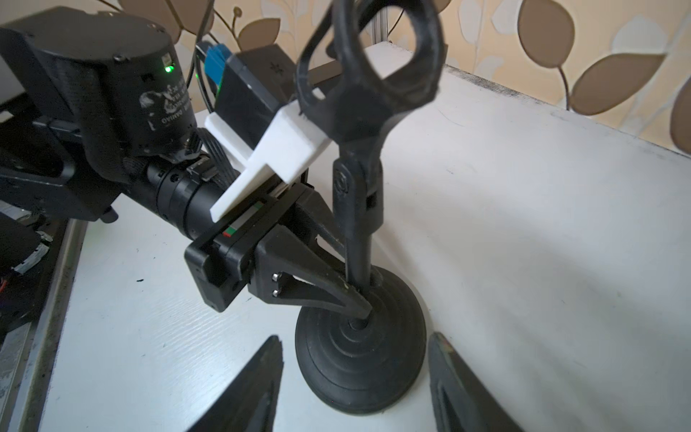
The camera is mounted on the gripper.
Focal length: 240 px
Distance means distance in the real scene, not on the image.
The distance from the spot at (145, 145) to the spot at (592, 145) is 19.1 inches.
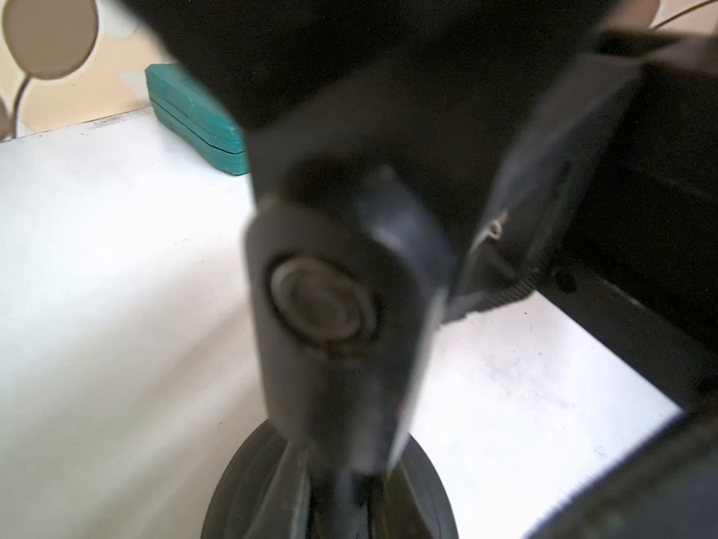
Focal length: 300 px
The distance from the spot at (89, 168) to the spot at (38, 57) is 5.7 inches.
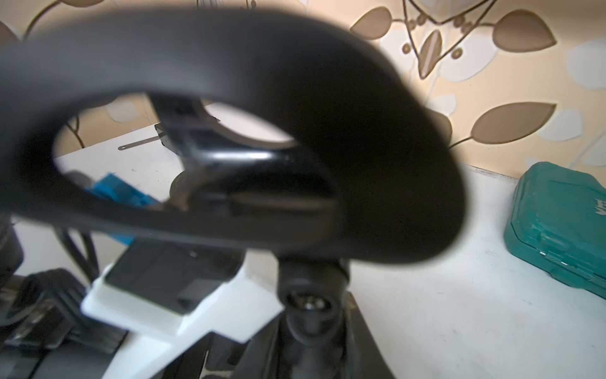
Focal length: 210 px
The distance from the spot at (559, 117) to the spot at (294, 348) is 21.5 inches.
